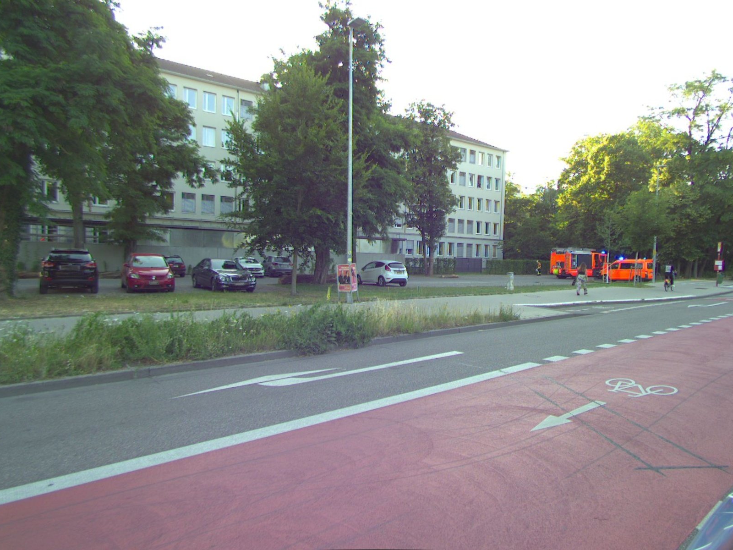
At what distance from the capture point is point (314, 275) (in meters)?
25.8

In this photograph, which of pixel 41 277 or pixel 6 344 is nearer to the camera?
pixel 6 344

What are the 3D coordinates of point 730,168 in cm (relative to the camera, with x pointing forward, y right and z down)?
(4362, 3578, -1008)

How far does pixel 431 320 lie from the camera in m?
10.2

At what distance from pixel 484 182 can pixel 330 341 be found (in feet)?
201

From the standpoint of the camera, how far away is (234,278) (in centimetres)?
1955

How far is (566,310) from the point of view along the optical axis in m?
14.7

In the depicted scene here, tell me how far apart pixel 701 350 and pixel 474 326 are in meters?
4.54

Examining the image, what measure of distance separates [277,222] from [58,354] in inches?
410

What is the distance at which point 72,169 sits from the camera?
569 inches

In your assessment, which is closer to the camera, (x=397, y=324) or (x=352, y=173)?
(x=397, y=324)

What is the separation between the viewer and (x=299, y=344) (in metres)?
7.99

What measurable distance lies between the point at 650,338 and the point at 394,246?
132 ft

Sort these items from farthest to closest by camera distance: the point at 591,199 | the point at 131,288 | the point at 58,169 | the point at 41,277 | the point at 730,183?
the point at 591,199
the point at 730,183
the point at 131,288
the point at 41,277
the point at 58,169

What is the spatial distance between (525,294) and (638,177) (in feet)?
175

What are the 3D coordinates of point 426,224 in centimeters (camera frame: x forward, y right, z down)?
(4284, 567, -463)

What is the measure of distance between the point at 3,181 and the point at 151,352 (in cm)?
799

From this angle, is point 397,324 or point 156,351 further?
point 397,324

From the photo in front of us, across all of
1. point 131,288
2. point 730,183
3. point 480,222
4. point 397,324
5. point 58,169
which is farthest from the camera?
point 480,222

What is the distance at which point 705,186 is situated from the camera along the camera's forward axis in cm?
4503

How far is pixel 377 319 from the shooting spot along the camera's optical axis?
956 cm

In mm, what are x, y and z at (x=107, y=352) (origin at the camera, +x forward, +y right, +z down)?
(6588, -3675, 1064)

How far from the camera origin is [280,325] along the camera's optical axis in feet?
28.8
